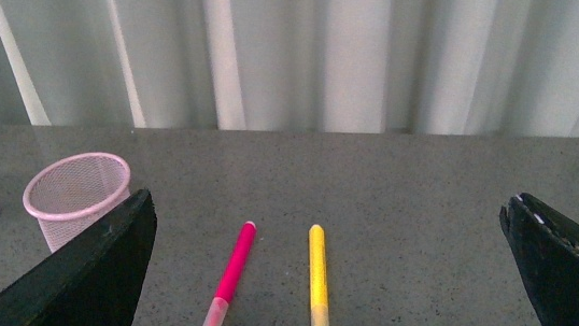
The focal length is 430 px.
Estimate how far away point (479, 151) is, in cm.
60.3
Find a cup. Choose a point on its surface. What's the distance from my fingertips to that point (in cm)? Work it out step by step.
Where the fingertips would meet: at (322, 204), depth ≈ 10.0 cm
Cup: at (75, 195), depth ≈ 44.5 cm
Ahead = object depth - fingertip depth = 44.5 - 10.0 = 34.5 cm
Right of the fingertips ≈ -23.0 cm
Down from the fingertips ≈ 6.8 cm
Straight-line distance = sqrt(ahead^2 + right^2 + down^2) = sqrt(34.5^2 + (-23.0)^2 + 6.8^2) = 42.0 cm
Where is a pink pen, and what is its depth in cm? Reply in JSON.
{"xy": [229, 282], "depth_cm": 39.9}
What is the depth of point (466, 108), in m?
0.617
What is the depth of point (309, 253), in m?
0.443
